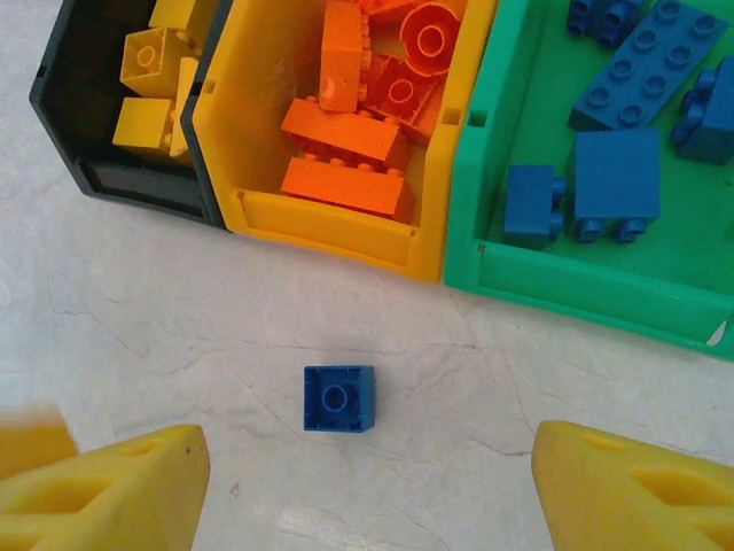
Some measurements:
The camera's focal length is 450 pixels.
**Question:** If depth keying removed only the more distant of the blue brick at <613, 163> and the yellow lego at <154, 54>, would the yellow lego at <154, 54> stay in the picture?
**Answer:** no

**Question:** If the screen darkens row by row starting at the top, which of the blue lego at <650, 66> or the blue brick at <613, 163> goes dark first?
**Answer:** the blue lego

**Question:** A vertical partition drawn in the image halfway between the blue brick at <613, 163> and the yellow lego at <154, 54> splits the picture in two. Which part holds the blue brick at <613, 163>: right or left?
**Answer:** right

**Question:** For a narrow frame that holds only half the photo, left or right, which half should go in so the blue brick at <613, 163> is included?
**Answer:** right

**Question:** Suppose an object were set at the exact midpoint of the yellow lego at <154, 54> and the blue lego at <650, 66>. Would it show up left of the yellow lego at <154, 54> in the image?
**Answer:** no

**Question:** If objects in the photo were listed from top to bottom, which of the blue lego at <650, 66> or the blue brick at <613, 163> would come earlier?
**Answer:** the blue lego

